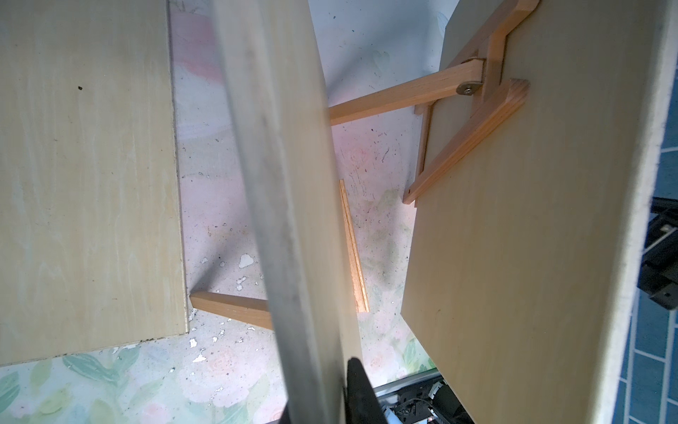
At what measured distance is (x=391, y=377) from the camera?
18.37 inches

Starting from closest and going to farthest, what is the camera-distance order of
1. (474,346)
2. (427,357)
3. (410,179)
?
1. (474,346)
2. (410,179)
3. (427,357)

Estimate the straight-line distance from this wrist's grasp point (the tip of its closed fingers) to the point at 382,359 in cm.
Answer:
41.9

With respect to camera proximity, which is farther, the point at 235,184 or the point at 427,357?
the point at 427,357

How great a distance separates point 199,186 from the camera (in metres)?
0.32

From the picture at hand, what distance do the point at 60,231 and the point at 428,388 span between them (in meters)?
0.63

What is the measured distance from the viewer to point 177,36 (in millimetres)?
300

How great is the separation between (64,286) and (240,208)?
0.21 meters

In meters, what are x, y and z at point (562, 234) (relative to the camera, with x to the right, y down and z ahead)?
(0.123, 0.003, 0.126)

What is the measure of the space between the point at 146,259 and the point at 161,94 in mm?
193

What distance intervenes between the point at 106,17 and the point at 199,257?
279mm

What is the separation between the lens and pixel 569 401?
0.366 feet

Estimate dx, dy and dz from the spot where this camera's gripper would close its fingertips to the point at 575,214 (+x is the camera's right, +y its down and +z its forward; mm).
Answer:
(124, -57, 25)

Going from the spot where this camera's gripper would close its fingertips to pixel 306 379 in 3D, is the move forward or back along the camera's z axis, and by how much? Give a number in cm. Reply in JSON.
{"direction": "back", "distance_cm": 4.1}

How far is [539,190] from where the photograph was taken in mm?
143

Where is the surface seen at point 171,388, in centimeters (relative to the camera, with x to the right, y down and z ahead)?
(-22.1, 20.7, 32.6)

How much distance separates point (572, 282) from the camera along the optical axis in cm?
11.8

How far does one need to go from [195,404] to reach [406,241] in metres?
0.41

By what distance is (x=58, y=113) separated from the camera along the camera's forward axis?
0.26 metres

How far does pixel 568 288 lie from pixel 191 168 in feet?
1.24

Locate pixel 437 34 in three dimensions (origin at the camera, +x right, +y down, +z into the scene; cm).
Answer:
(19.7, -33.5, 44.0)

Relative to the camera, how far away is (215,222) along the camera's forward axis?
13.04 inches

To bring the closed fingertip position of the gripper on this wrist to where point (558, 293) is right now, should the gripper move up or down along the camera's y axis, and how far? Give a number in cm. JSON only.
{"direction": "up", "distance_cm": 1.8}

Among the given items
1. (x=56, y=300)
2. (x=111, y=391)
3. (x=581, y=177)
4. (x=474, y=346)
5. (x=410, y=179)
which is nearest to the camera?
(x=581, y=177)

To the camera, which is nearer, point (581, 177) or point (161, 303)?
point (581, 177)

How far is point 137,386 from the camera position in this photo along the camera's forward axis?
0.31 m

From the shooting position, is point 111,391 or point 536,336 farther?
point 111,391
